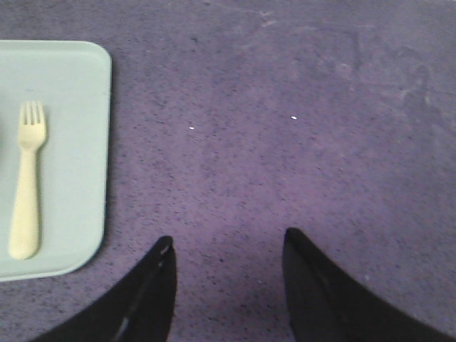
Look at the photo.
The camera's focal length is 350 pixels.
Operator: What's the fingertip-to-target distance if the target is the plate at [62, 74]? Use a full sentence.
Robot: Distance from the claw tips to the plate at [62, 74] is estimated at 35.6 cm.
